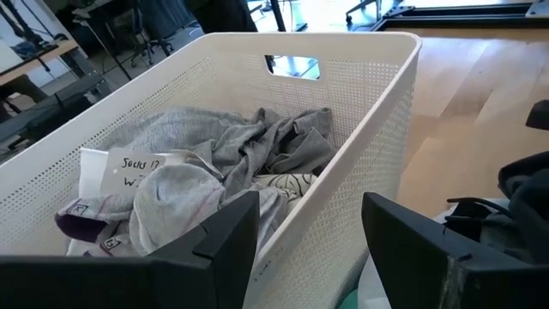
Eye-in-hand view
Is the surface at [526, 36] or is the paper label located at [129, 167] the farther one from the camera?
the surface at [526, 36]

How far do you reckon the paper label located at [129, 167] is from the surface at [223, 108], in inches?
8.7 inches

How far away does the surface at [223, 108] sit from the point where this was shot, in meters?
0.414 meters

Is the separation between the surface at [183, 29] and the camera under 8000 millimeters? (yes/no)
yes

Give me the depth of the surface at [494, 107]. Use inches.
16.9 inches

